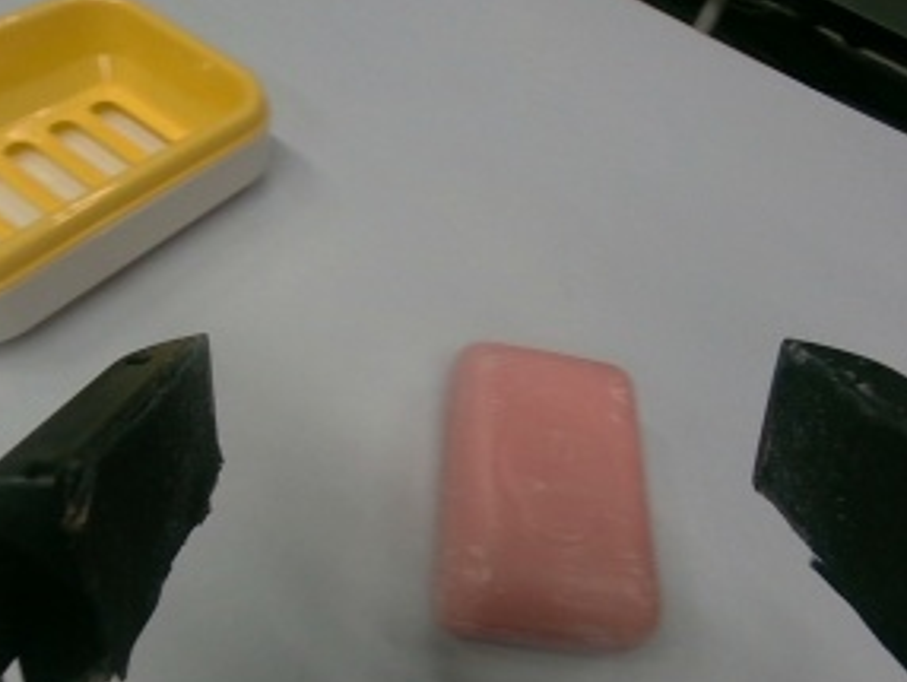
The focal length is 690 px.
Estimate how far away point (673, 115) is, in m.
0.340
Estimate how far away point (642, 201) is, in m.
0.296
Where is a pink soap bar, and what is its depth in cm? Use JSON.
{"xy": [547, 563], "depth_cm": 16.3}
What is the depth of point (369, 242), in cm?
25.2
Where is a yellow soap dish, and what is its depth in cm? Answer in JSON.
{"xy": [1, 160], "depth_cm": 22.5}
